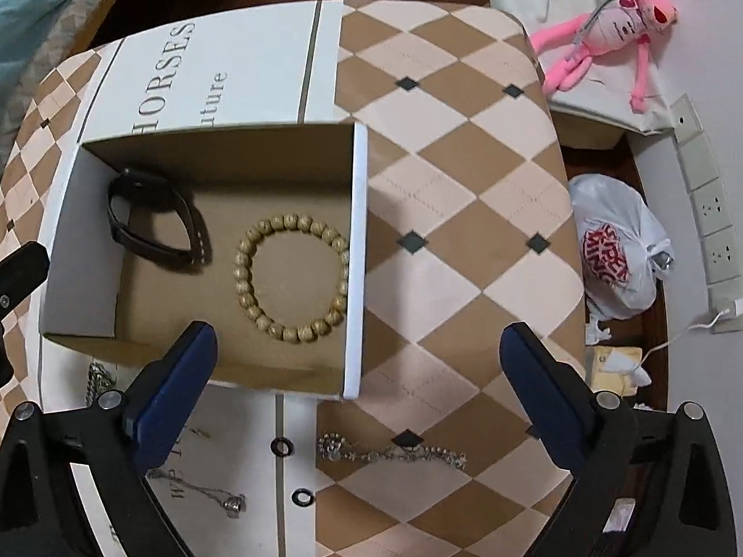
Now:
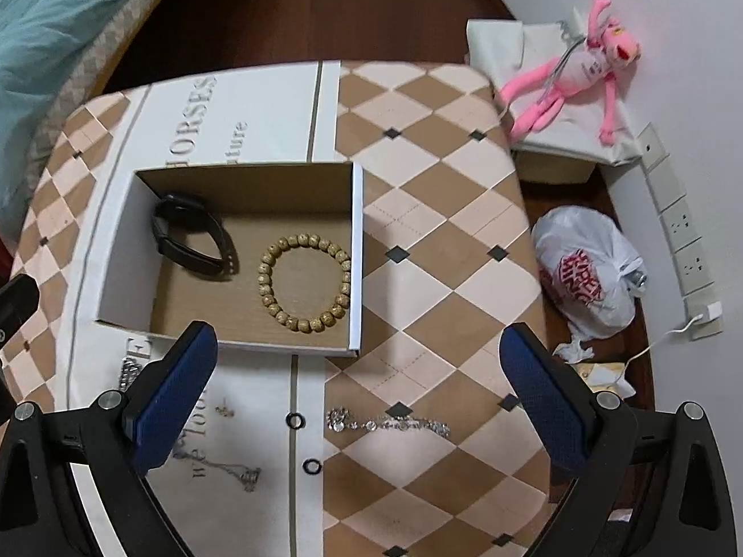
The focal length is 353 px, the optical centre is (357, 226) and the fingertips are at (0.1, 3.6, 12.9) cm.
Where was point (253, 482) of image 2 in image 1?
[237, 509]
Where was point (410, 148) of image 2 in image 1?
[430, 103]
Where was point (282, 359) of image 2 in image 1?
[266, 376]
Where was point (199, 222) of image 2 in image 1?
[165, 200]
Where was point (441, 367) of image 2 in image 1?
[461, 388]
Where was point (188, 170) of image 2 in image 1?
[148, 137]
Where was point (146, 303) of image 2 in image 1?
[107, 302]
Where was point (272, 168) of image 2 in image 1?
[254, 131]
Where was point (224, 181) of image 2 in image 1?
[194, 148]
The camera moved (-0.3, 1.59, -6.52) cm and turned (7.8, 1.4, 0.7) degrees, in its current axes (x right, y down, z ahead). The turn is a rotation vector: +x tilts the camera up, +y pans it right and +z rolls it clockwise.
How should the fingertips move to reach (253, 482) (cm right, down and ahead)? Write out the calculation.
Match in image 1: (237, 509)
Lens distortion: too large to triangulate
Depth ~ 19.9 cm
Right of the camera ~ -7.6 cm
Down from the camera ~ 18.7 cm
Offset = (right, down, depth) - fingertips = (-7.6, 18.7, 19.9) - (0.1, 3.6, 12.9) = (-7.7, 15.1, 7.0) cm
Between the fingers? no
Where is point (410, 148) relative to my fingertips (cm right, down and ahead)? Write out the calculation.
Match in image 1: (430, 103)
Lens distortion: small
Without the rotation = (430, 103) rotated by (-7.8, -1.4, -0.7) degrees = (417, 154)
Shift in x = 417 - 410 = 7 px, too small to triangulate
Depth ~ 31.4 cm
Right of the camera ~ 4.9 cm
Down from the camera ~ -7.1 cm
Offset = (right, down, depth) - fingertips = (4.9, -7.1, 31.4) - (0.1, 3.6, 12.9) = (4.8, -10.7, 18.5) cm
Between the fingers? no
